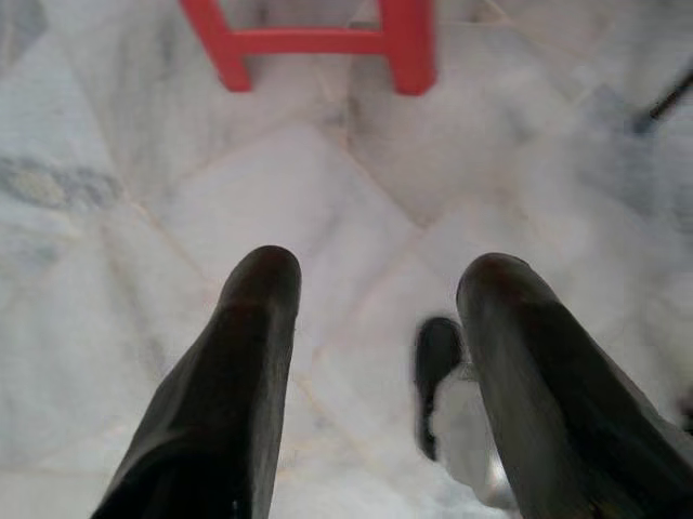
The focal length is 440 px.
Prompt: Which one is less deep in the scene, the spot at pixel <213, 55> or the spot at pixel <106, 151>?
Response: That would be the spot at pixel <213, 55>.

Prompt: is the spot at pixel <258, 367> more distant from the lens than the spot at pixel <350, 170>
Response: no

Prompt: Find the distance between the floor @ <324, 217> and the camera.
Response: It's about 26.3 in away.

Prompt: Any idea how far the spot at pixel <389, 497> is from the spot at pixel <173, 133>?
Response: roughly 25.8 in

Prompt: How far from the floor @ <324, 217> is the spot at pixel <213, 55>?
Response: About 10.9 in, straight-line.

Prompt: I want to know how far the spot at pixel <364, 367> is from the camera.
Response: I'd say 25.4 in.

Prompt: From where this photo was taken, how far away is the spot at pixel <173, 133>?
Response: It's 28.1 in away.

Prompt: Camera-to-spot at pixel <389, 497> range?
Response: The spot at pixel <389, 497> sits about 24.8 in away.

